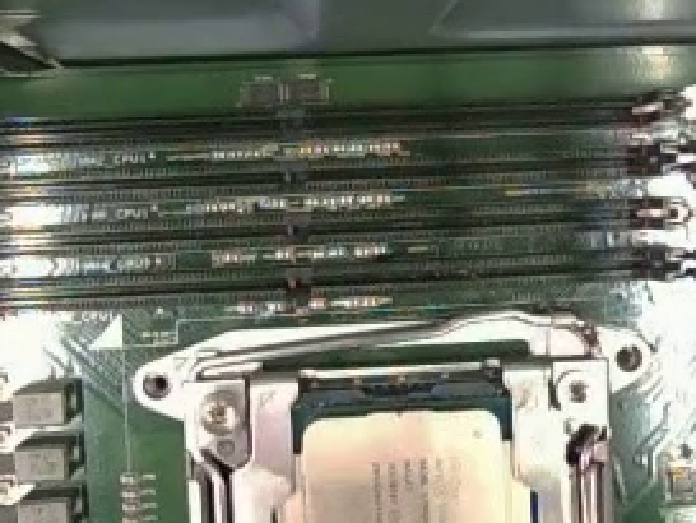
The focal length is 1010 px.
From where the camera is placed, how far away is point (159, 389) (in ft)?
0.67

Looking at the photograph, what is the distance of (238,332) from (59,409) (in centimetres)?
3.7

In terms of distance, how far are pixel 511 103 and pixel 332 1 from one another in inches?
2.26

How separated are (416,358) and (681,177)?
6.2cm

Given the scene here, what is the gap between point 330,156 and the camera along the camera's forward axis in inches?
7.85

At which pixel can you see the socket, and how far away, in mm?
[406,480], 197 mm

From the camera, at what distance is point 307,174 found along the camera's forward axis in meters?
0.20

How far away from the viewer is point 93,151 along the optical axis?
0.20 m

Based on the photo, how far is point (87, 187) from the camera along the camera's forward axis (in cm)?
19.7

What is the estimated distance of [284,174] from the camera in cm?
19.9

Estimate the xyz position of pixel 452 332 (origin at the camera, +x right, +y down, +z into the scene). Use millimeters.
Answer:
(21, 14, 202)

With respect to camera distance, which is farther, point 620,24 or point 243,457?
point 243,457

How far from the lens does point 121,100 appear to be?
19.8 centimetres

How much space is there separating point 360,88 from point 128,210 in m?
0.05

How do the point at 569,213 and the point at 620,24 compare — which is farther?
the point at 569,213

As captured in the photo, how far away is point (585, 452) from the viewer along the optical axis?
0.20 meters

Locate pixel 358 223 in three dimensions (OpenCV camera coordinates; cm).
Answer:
(0.2, -0.8, 20.0)
